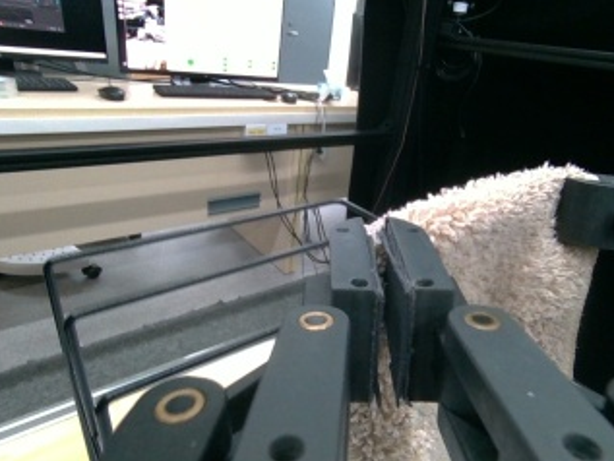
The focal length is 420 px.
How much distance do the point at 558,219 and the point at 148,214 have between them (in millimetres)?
1396

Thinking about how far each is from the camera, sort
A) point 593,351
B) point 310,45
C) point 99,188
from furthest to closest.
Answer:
1. point 310,45
2. point 99,188
3. point 593,351

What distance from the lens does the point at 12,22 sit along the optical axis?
4.354 ft

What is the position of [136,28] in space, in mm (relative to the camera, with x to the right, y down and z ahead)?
(-576, -688, 1456)

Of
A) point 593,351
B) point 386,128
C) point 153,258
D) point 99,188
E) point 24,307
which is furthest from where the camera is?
point 153,258

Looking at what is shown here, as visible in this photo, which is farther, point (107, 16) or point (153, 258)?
point (153, 258)

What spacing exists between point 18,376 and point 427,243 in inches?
59.52

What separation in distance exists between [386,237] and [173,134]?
131.7 cm

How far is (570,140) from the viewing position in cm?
112.8

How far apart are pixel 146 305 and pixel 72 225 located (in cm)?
42.9

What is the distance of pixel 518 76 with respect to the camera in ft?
3.995

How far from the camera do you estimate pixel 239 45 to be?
165.9 centimetres

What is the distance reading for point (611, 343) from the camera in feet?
3.485

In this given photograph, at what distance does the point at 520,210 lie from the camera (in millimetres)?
156

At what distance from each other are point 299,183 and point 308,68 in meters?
2.240

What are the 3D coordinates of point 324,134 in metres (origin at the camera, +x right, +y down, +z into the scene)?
(0.055, -0.292, 1.279)

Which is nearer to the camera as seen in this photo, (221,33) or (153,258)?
(221,33)

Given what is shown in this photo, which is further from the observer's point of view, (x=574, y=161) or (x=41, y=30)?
(x=41, y=30)

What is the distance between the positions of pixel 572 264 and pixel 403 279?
4.72 inches

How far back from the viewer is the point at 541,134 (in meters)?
1.197

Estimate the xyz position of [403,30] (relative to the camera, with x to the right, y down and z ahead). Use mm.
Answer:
(302, -624, 1288)

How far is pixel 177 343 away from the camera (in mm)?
1437

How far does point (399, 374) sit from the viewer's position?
8.3 centimetres
